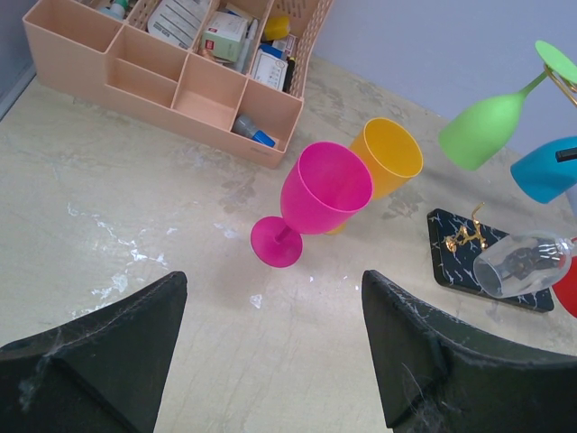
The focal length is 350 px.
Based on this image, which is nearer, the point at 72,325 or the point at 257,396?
the point at 72,325

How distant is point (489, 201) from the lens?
0.73 meters

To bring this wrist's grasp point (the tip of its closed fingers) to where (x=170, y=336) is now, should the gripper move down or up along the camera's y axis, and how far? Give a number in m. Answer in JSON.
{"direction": "down", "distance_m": 0.018}

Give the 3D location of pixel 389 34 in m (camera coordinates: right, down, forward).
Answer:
(0.186, -0.354, 0.666)

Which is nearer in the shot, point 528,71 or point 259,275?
point 259,275

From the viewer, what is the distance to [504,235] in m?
0.67

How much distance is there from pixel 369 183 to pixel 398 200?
0.894 ft

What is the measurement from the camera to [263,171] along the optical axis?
1.718 feet

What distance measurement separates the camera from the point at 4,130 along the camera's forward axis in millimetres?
399

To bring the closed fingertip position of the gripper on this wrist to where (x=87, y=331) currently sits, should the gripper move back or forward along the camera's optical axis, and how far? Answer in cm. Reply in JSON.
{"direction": "back", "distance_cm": 6.5}

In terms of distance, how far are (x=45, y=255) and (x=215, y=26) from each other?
393 mm

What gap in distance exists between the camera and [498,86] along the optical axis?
0.73 m

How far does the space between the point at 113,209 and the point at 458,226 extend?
55.0cm

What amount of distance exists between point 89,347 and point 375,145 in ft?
1.36

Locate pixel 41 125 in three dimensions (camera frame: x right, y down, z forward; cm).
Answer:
(-30.4, -11.3, 41.8)

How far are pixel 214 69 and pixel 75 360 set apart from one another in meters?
0.46

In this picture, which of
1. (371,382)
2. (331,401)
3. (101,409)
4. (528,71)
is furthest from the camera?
(528,71)

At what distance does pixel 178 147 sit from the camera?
1.584 feet

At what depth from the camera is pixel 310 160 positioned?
370mm

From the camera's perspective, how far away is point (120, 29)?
417 mm

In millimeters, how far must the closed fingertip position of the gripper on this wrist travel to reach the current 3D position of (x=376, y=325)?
46

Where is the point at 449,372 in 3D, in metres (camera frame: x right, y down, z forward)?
(0.031, 0.031, 0.070)

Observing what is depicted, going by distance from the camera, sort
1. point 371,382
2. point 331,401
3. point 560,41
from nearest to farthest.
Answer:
point 331,401
point 371,382
point 560,41

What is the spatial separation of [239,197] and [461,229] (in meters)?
0.39

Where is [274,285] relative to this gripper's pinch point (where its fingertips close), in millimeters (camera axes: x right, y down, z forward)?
(-16, 59, 301)

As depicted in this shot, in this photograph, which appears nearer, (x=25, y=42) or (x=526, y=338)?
(x=25, y=42)

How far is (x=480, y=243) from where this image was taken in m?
0.62
